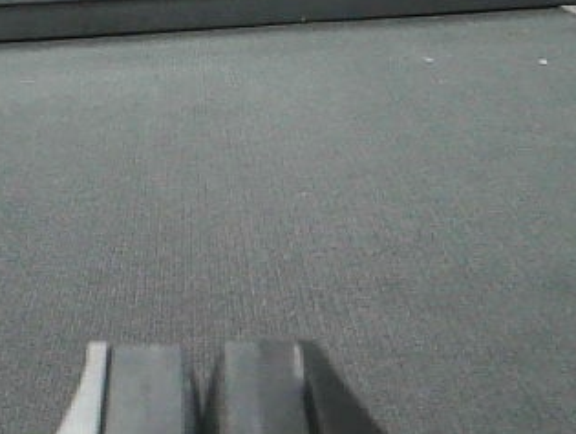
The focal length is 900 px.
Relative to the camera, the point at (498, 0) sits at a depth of 0.996 meters.
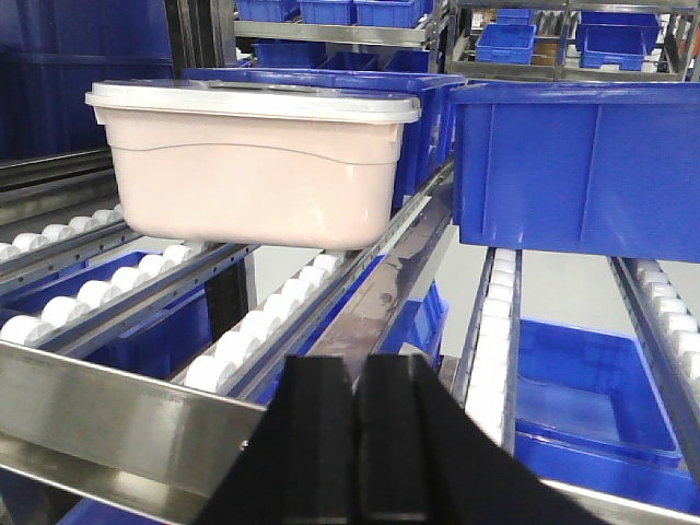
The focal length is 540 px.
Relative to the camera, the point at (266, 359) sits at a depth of 0.383 meters.
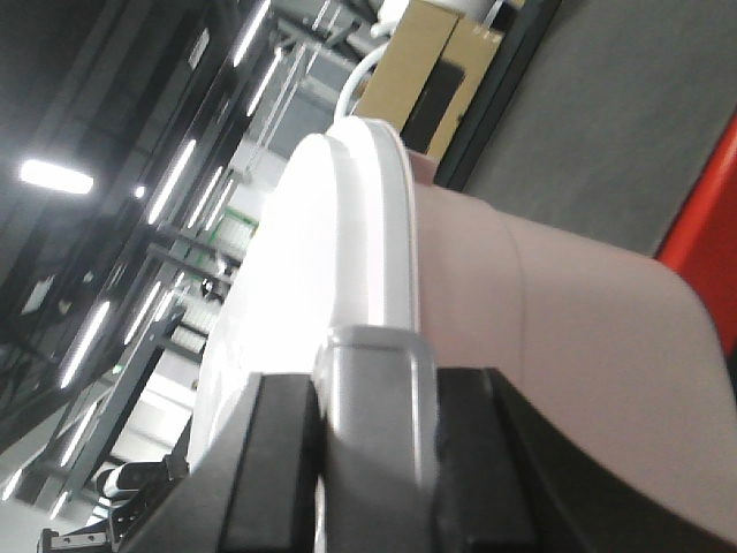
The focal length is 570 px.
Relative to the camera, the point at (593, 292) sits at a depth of 0.156 meters.
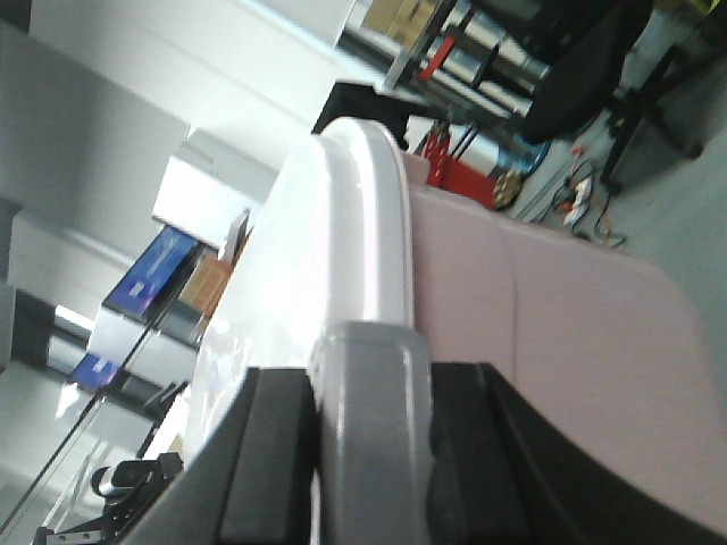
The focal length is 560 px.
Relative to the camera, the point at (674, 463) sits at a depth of 0.240 meters.
